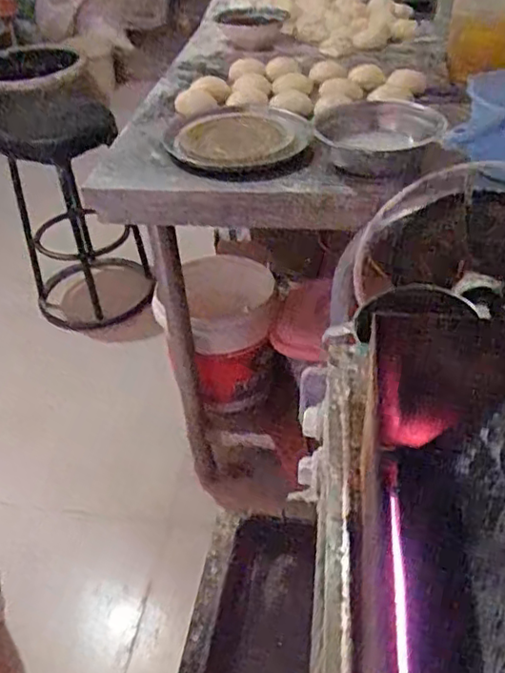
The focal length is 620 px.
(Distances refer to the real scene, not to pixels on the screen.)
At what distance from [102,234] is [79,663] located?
116.1 centimetres

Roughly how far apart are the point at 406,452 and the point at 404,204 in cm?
34.2

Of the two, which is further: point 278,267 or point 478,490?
point 278,267

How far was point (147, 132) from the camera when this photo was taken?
101.1 cm

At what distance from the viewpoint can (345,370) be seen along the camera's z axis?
0.77m

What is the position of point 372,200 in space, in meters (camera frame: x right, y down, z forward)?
(0.170, -0.193, 0.878)

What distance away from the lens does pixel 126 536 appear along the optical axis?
140.9cm

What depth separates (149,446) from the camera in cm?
185.5

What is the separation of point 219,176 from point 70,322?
3.730ft

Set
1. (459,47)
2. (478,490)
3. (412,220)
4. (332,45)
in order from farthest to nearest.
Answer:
(459,47), (332,45), (412,220), (478,490)

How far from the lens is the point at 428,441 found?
62.8cm

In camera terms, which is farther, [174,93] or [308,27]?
[308,27]

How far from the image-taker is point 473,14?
1.29 meters

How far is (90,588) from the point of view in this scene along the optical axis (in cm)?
127.1

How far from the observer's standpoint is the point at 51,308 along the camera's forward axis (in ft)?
6.21

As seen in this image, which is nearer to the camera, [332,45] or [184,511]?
[332,45]

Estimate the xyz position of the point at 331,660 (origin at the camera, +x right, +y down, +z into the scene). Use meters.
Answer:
(0.066, 0.273, 0.523)

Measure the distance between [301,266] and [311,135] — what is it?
0.43 meters

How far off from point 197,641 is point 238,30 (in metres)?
1.15

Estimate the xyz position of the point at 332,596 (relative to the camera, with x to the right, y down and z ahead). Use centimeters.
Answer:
(7.2, 23.6, 56.3)

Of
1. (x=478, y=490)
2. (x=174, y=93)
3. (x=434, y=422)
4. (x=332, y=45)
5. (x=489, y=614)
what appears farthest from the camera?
(x=332, y=45)

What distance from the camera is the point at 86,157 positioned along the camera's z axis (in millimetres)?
1835

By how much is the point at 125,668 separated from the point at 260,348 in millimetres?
655
